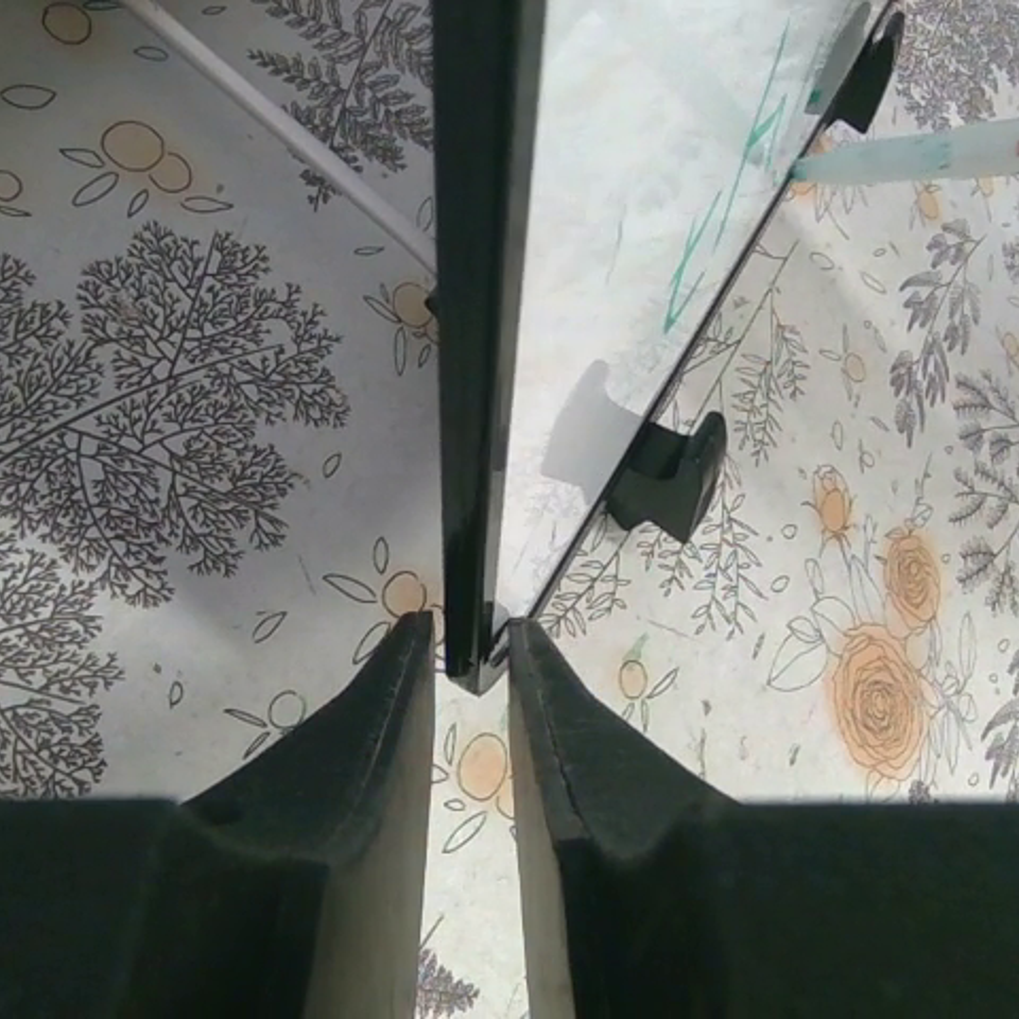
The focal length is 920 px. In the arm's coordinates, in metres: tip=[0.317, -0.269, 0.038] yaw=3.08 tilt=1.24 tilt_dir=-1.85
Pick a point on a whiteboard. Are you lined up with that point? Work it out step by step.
Whiteboard: pixel (625, 79)
Going straight down, the gripper lands at: (397, 656)
Gap right in the image ≈ -0.037 m, ignoring height (the point only appears right of the landing spot because of the viewpoint)
Gap up in the image ≈ 0.028 m
Image right, in the arm's axes = (cos(yaw), sin(yaw)) = (cos(3.08), sin(3.08)) = (-0.998, 0.062)
Image up, in the arm's axes = (-sin(yaw), cos(yaw)) = (-0.062, -0.998)
Move = gap right · image right + gap up · image up = -0.037 · (-0.998, 0.062) + 0.028 · (-0.062, -0.998) = (0.035, -0.030) m
Target = tip + move = (0.317, -0.269) + (0.035, -0.030) = (0.352, -0.299) m
Length of the move = √(0.035² + (-0.030)²) = 0.046 m
Lined up (within 0.02 m)? 0.046 ≥ 0.02, so no
